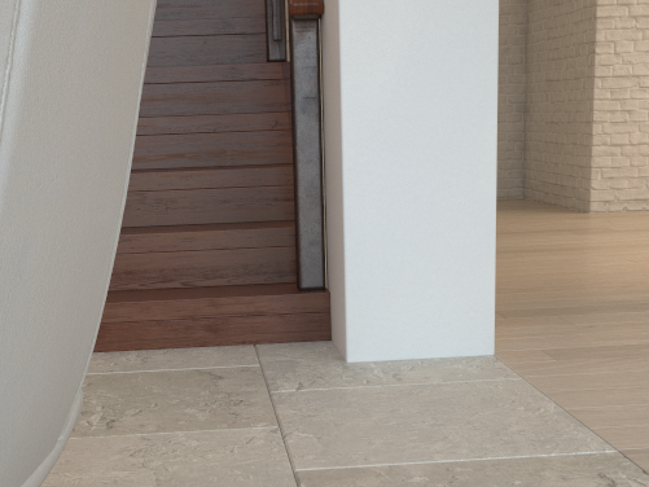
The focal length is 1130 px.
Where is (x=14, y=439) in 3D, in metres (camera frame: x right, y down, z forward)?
(-0.35, 0.22, 1.26)

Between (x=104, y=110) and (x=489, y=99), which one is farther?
(x=489, y=99)

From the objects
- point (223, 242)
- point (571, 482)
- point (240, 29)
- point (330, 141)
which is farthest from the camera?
point (240, 29)

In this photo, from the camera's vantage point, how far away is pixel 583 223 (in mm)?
7200

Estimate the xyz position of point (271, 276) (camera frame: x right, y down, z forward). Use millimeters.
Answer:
(-183, 116, 3896)

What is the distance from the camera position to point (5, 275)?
1.11 metres

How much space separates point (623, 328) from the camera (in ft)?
12.3

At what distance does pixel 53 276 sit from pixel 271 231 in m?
2.66

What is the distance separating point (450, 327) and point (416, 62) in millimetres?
760

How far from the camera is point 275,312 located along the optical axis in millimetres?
3658

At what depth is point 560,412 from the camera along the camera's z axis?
272 centimetres

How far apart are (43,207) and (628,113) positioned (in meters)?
7.08

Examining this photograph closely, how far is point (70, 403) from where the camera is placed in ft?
4.77

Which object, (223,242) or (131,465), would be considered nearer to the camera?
(131,465)

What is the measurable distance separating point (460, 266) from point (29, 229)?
232cm

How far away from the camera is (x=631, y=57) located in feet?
25.5

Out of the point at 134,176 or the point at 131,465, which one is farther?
the point at 134,176

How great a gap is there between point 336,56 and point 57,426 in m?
2.07

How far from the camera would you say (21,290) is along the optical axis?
1.16 metres

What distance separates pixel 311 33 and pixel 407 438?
1.56 m

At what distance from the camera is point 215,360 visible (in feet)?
11.2

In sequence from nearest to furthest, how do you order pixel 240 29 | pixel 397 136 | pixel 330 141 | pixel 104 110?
pixel 104 110, pixel 397 136, pixel 330 141, pixel 240 29

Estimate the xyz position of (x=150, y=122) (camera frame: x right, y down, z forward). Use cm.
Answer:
(-65, -44, 429)
